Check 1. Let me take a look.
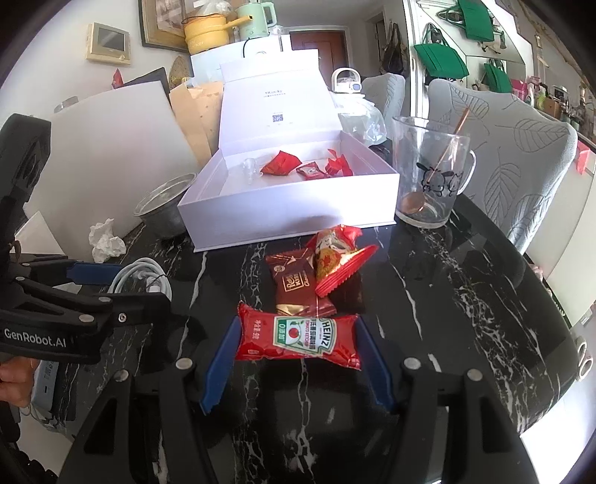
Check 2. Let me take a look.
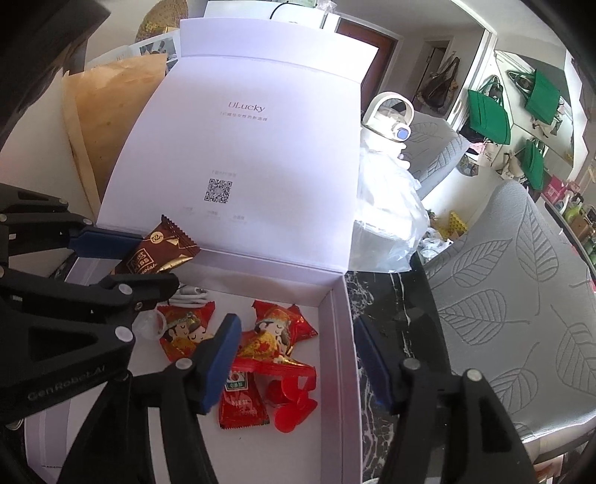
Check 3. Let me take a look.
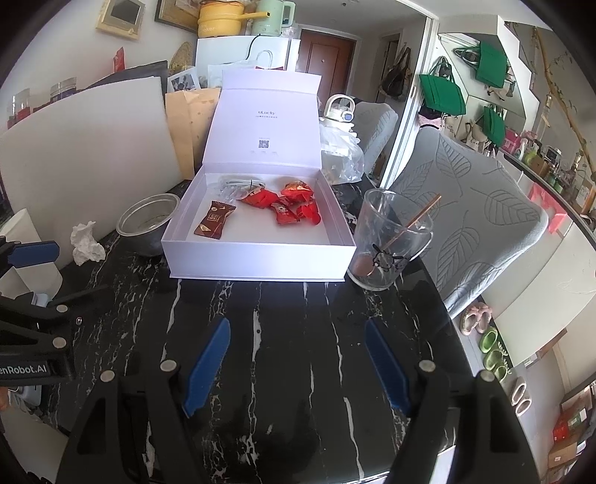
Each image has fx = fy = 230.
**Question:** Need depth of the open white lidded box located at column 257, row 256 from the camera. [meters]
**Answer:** 0.248 metres

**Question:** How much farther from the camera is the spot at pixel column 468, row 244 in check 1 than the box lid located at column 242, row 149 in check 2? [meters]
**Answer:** 0.027 metres

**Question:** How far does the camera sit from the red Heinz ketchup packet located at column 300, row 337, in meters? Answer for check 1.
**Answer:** 0.116 metres

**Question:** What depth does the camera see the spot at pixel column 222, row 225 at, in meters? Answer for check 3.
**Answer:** 0.321 metres

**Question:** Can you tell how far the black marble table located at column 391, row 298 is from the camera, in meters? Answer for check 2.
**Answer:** 0.255 metres

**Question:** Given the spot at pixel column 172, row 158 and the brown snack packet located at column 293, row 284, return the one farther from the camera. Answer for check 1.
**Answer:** the spot at pixel column 172, row 158

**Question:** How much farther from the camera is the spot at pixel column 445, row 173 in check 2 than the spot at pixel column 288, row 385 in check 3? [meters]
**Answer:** 0.182 metres

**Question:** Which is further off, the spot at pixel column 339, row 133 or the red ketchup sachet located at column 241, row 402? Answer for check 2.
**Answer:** the spot at pixel column 339, row 133

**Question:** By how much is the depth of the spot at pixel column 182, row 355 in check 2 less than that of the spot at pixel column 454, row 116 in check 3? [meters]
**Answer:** 1.332 metres

